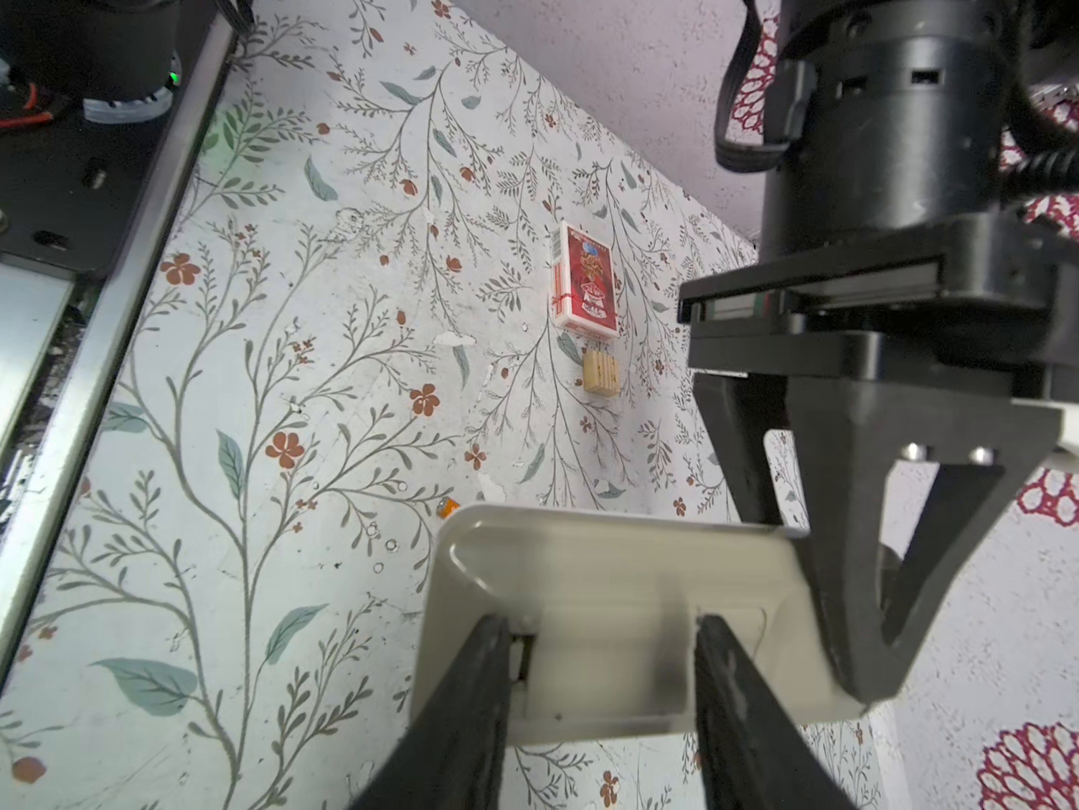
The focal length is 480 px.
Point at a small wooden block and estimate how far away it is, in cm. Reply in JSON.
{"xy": [602, 374], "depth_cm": 40.0}
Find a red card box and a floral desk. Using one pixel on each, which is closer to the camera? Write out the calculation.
Red card box: at (587, 281), depth ≈ 41.4 cm
Floral desk: at (255, 410), depth ≈ 23.2 cm
Depths: 23.2 < 41.4
Answer: floral desk
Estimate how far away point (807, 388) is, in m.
0.11
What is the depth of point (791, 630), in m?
0.12
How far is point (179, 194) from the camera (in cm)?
23.7
